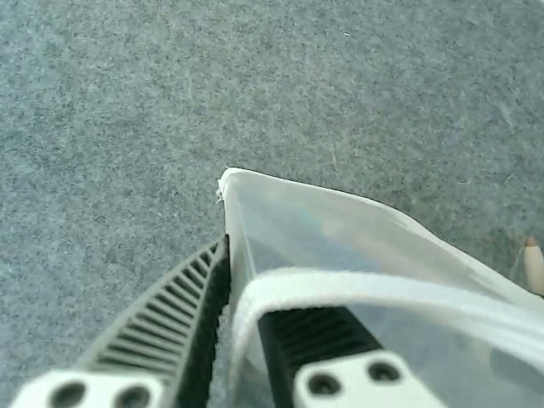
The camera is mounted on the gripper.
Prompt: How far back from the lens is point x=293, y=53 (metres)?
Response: roughly 0.288 metres

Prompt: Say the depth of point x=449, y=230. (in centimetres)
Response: roughly 27.9 centimetres

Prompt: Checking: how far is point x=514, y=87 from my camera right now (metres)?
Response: roughly 0.299 metres

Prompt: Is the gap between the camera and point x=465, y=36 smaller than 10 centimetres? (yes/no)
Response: no

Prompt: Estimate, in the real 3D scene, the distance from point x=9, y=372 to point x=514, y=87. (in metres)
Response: roughly 0.406 metres

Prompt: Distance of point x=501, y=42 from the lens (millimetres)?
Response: roughly 303 millimetres

